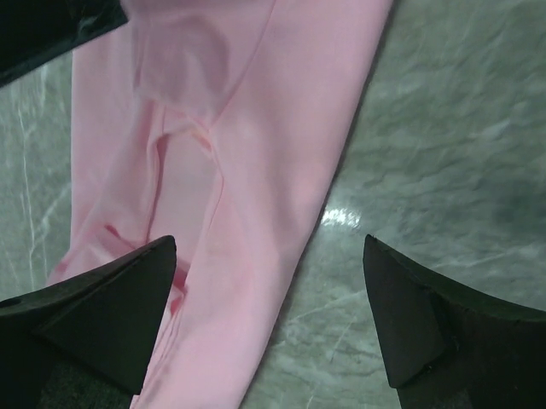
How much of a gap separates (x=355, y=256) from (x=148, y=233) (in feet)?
0.596

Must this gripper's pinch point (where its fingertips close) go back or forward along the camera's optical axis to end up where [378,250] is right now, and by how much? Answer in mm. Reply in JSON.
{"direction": "back", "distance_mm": 25}

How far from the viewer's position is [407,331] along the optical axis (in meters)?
0.096

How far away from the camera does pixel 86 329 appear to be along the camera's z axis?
0.081 metres

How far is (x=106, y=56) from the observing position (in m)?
0.262

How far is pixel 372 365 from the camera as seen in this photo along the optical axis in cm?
23.3

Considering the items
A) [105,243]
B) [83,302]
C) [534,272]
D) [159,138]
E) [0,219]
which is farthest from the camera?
[0,219]

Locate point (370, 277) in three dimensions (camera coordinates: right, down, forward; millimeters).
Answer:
(37, 30, 135)

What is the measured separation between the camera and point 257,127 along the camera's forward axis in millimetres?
221

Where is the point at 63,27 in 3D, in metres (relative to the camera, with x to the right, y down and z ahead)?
(-0.077, -0.062, 0.118)

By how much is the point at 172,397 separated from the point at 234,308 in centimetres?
15.5

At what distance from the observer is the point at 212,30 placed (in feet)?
0.714

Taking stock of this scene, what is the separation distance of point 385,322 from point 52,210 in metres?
0.371

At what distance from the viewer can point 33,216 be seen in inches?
14.79

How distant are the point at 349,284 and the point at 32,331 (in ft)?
0.617

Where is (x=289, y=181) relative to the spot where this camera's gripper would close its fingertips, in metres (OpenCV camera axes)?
(0.012, -0.033, 0.071)

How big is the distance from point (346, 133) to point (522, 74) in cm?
8.8

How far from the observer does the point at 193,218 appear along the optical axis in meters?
0.263

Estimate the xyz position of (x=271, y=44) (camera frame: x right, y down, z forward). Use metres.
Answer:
(-0.005, -0.096, 0.203)

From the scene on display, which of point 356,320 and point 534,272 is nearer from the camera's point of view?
point 534,272

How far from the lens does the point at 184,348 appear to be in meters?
0.315

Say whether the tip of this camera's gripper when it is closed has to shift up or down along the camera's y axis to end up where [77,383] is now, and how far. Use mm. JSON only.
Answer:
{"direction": "down", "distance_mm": 24}

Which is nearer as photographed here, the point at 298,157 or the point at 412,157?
the point at 412,157

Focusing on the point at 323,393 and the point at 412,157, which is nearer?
the point at 412,157

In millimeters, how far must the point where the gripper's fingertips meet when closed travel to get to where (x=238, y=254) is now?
109

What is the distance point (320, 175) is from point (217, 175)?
0.077 meters

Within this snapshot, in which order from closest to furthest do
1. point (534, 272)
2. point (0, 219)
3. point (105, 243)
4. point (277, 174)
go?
point (534, 272), point (277, 174), point (105, 243), point (0, 219)
